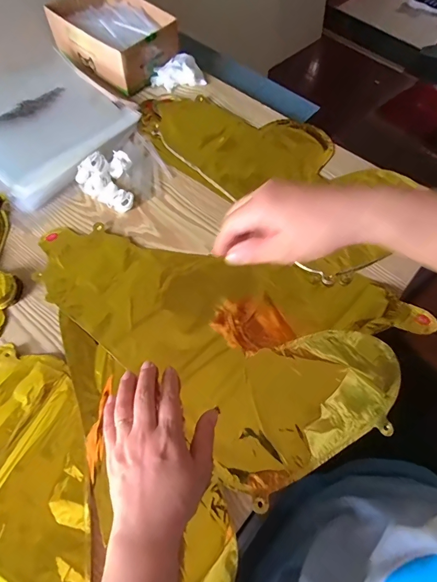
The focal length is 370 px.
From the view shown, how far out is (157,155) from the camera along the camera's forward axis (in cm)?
53.7

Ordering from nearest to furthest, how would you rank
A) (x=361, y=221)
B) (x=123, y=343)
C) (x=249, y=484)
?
1. (x=361, y=221)
2. (x=249, y=484)
3. (x=123, y=343)

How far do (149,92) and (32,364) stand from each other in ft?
1.531

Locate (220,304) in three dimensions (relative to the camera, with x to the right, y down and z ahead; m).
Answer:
(0.002, 0.016, 0.433)

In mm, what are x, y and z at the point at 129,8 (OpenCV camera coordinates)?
(-147, -469, 610)

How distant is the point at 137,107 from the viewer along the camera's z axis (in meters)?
0.569

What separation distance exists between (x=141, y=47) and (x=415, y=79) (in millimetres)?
1660

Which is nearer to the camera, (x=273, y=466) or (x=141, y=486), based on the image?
(x=141, y=486)

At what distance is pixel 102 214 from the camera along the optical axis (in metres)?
0.490

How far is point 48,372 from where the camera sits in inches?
15.05

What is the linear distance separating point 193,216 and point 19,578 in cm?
40.8

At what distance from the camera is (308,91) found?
2.348m

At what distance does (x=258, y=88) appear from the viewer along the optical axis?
65.4 cm

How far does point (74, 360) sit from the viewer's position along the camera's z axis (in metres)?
0.390

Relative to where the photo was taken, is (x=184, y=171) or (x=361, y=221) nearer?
(x=361, y=221)

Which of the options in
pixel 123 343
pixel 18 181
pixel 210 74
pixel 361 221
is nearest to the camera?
pixel 361 221

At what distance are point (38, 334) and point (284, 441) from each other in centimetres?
28.7

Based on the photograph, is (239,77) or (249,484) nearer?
(249,484)

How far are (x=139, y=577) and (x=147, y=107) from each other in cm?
59.7

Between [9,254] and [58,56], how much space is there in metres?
0.353

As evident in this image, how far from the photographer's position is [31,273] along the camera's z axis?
437 mm

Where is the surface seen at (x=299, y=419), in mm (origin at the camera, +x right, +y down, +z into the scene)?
(83, 132, 377)

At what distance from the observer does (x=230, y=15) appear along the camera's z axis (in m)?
1.876
